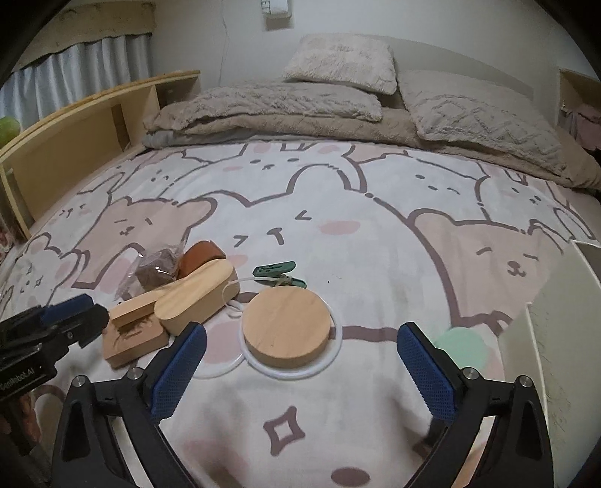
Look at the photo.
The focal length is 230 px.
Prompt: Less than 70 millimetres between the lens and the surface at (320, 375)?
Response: No.

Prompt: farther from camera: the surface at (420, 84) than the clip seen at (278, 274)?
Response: Yes.

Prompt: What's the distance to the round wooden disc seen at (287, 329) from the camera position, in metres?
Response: 0.161 metres from the camera.

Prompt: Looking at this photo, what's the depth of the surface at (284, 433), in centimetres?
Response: 11.8 centimetres, roughly.

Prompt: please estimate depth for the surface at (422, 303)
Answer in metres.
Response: It's about 0.185 metres away.

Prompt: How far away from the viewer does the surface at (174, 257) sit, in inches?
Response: It's about 8.4 inches away.

